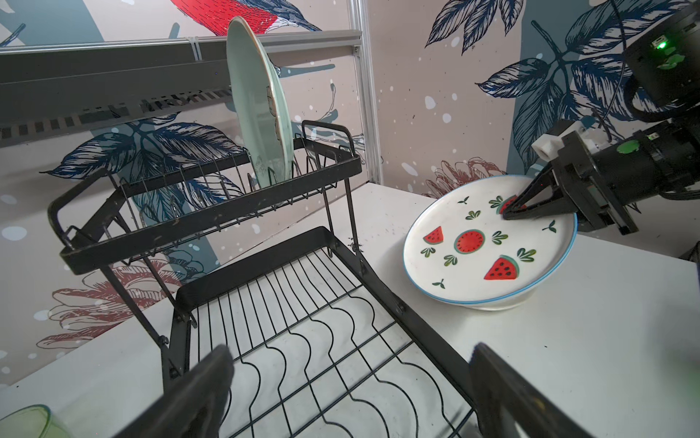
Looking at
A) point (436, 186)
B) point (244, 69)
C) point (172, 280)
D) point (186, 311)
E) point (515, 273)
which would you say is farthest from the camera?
point (436, 186)

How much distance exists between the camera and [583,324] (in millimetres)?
333

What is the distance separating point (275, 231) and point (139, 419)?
2.169ft

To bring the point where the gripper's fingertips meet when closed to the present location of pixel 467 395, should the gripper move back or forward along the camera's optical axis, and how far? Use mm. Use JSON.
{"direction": "forward", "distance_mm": 170}

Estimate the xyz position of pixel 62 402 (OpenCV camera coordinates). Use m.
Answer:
(-0.415, 0.256, 0.357)

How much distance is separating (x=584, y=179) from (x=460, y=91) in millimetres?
430

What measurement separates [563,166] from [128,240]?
15.74 inches

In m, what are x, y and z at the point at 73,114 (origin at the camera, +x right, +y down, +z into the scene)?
(-0.339, -0.115, 0.303)

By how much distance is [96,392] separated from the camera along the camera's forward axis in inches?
14.24

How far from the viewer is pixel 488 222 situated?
0.33 m

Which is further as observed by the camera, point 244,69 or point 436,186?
point 436,186

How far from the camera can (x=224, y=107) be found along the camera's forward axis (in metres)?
0.56

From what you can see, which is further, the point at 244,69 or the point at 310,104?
the point at 310,104

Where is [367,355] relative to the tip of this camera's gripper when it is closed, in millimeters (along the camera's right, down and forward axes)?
(26, 130, 242)

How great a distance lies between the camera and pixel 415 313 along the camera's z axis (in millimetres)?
314

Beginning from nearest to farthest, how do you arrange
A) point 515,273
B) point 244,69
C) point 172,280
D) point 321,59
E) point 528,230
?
point 515,273 → point 528,230 → point 244,69 → point 172,280 → point 321,59

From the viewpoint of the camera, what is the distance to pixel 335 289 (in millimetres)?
446

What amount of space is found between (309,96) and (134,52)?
381 mm

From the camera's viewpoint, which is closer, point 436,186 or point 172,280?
point 172,280

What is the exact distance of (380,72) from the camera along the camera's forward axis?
0.73 m

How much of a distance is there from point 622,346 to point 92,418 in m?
0.69

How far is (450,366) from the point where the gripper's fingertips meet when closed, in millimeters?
243

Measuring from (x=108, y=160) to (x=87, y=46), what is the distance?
0.570ft

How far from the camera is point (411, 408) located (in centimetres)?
28.1

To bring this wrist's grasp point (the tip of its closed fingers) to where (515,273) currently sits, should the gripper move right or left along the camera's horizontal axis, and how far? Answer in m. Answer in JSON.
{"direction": "right", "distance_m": 0.180}

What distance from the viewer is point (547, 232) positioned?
27.1 centimetres

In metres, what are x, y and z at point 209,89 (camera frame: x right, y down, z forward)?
(-0.222, -0.186, 0.393)
